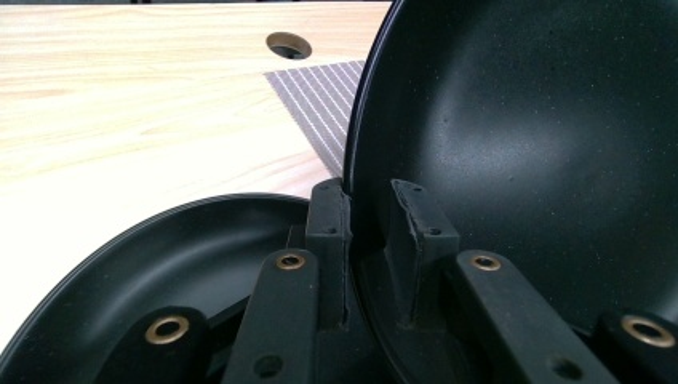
camera to pixel (157, 32) distance pls
Answer in cm. about 32.6 cm
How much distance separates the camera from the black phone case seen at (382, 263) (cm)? no black phone case in this image
Point to a bowl. (510, 136)
